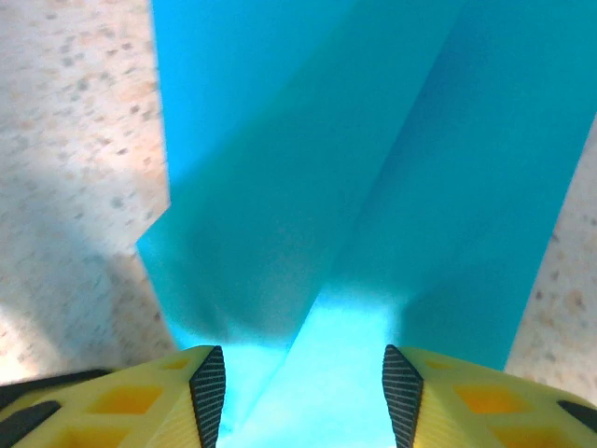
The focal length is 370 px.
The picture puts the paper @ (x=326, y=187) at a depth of 0.087m.
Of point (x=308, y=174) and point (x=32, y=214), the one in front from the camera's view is point (x=308, y=174).
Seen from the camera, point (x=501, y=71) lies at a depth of 0.068m.
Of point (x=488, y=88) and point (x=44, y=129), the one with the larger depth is point (x=44, y=129).
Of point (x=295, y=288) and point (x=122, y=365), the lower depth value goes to point (x=295, y=288).
